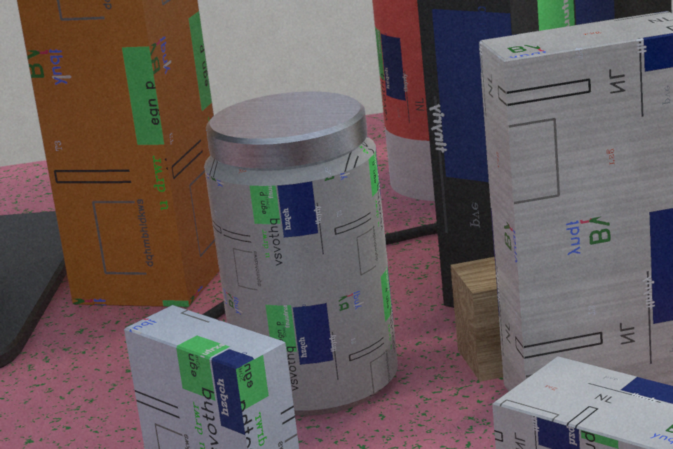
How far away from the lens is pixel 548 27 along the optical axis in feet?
2.468

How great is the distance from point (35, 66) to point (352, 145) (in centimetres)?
22.1

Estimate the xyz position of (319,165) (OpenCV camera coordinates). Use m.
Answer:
(-0.008, -0.026, 0.668)

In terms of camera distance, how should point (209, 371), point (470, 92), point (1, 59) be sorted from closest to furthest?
1. point (209, 371)
2. point (470, 92)
3. point (1, 59)

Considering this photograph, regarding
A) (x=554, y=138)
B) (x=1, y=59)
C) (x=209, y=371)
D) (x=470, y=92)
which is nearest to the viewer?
(x=209, y=371)

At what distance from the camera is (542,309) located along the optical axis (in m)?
0.666

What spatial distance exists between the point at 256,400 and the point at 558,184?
161mm

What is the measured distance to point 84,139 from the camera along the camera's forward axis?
82.0 centimetres

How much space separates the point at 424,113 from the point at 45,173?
1.009 ft

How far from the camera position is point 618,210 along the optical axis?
2.155 feet

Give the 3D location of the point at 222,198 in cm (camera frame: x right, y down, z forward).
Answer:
(-5.1, -1.2, 68.1)

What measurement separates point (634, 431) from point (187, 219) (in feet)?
1.089

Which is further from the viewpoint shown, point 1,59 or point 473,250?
point 1,59

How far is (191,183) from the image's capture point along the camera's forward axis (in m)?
0.844

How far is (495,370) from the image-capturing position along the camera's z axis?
2.376 ft

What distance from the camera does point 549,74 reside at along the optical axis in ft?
2.065

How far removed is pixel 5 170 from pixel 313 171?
1.640ft

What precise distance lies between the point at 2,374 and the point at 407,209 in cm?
28.5

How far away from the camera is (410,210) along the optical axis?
0.947 m

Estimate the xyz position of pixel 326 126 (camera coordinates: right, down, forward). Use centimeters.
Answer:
(-0.4, -4.3, 66.8)

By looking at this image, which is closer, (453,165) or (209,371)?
(209,371)

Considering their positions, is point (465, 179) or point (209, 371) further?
point (465, 179)

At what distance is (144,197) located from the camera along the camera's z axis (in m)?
0.824
